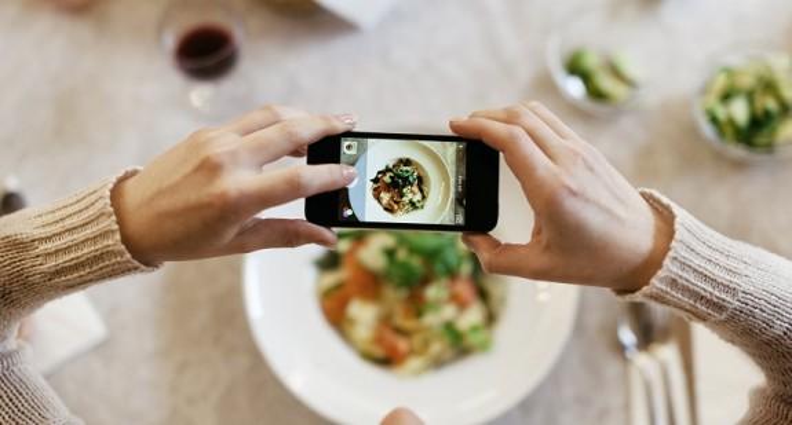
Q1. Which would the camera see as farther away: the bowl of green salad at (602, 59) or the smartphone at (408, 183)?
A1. the bowl of green salad

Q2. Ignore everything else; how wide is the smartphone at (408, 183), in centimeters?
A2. 6.0 cm

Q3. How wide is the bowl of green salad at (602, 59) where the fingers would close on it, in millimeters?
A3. 95 mm

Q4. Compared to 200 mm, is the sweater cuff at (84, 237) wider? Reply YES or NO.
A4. NO

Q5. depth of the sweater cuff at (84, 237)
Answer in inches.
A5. 29.6 in

